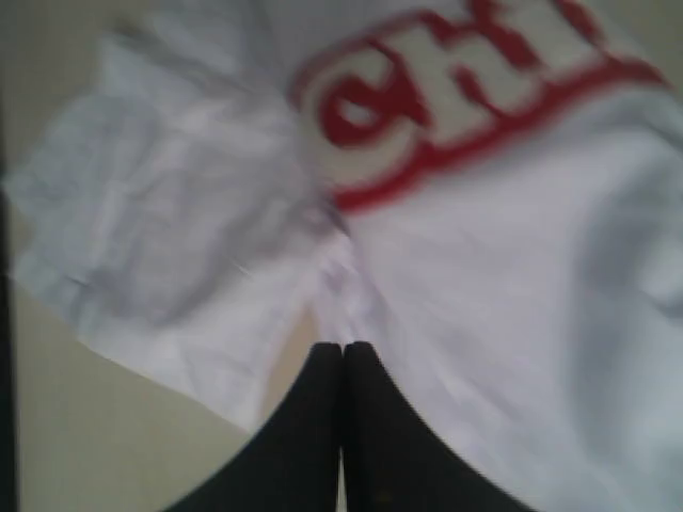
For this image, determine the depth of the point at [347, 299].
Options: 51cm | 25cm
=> 25cm
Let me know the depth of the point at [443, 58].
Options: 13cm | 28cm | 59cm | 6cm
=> 28cm
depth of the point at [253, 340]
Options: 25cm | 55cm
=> 25cm
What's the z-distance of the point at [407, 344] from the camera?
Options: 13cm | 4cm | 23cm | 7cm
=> 23cm
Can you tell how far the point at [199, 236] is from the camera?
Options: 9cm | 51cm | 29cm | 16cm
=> 29cm
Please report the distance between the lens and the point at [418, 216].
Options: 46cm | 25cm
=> 25cm
